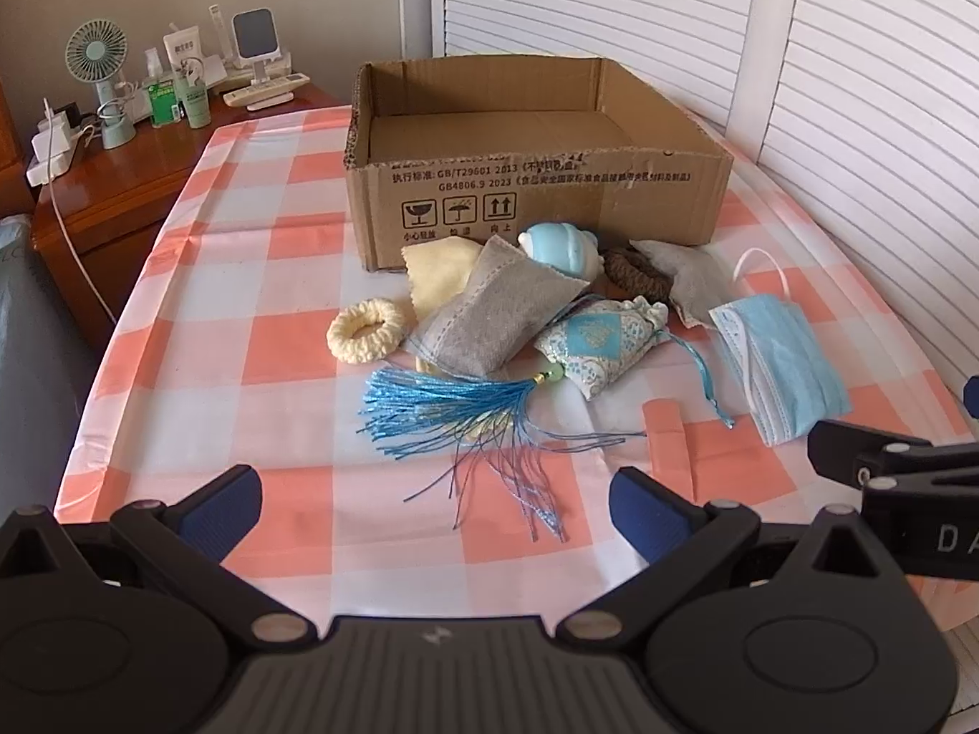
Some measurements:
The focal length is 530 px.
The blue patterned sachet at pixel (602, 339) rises 1in from the table.
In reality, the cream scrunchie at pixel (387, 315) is 2in wide.
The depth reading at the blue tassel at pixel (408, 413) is 10in.
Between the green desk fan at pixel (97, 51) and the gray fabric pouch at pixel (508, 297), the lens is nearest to the gray fabric pouch.
